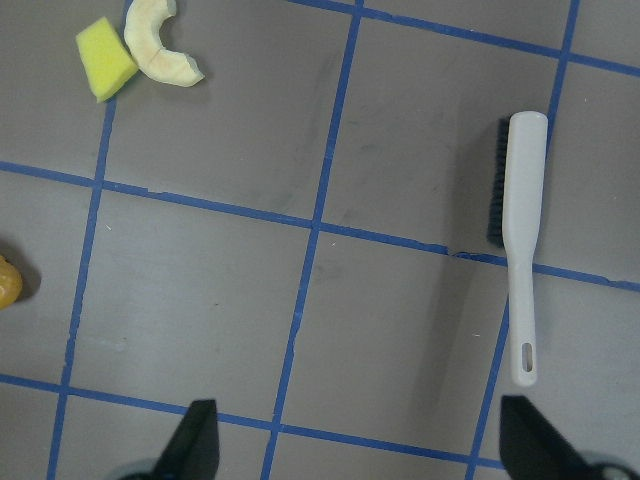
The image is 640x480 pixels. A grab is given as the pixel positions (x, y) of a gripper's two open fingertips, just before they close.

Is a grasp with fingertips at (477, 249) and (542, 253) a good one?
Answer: Yes

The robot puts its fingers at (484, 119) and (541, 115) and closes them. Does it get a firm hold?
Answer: No

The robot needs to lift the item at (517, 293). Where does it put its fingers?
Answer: [[479, 238], [538, 245]]

